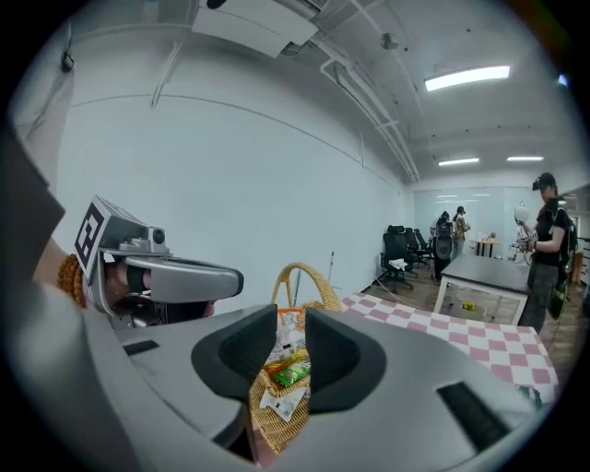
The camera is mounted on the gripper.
[INFO] the point at (x=289, y=241) depth estimate (m): 1.16
[INFO] distance from the point at (x=205, y=157) to the point at (x=292, y=276) (m): 1.14
[INFO] est. distance the point at (x=357, y=280) to the point at (x=363, y=147) (m): 2.16
[INFO] Euclidean the point at (x=289, y=241)–the point at (x=416, y=188) (m): 5.02
[INFO] depth diff the point at (x=416, y=188) - the point at (x=357, y=280) (m): 1.70
[INFO] the point at (x=292, y=276) z-depth (m): 1.20
[INFO] camera distance the point at (x=411, y=179) minus the point at (x=363, y=147) (m): 1.49
